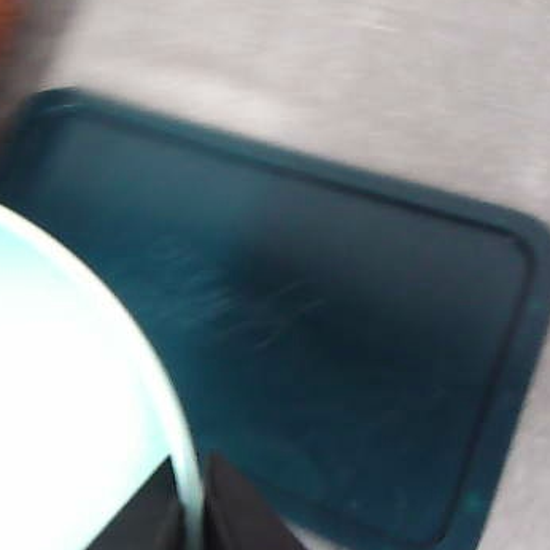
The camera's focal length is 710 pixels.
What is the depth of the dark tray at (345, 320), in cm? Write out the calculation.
True size ≈ 14.4 cm
Opposite edges: (202, 455), (297, 155)
Apparent size = √((297 − 202)² + (455 − 155)²) = 315 px
Distance = focal length × true size ÷ apparent size = 710 × 14.4 ÷ 315 = 32.5 cm
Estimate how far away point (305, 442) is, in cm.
30.4
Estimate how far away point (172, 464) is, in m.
0.115
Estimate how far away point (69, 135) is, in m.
0.365
